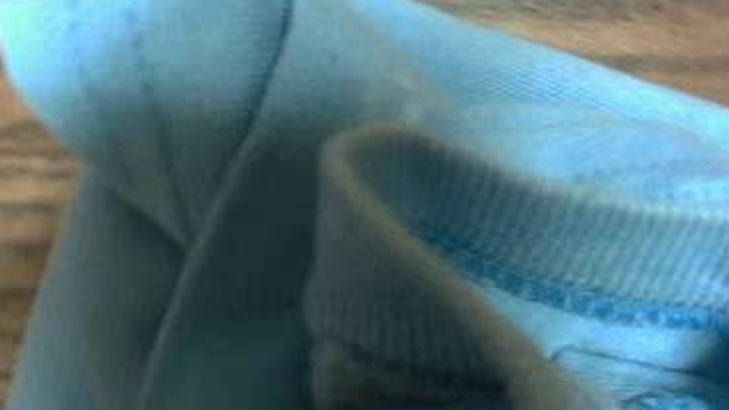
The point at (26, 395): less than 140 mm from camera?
Yep.
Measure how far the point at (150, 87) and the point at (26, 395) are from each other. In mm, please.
59 mm
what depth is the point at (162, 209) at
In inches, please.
The point at (162, 209) sits about 4.0 in away.
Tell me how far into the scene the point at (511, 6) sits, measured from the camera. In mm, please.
The point at (511, 6) sits about 120 mm away.
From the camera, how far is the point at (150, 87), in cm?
9.9 cm or so.
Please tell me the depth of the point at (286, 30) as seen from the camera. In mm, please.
98 mm or so.
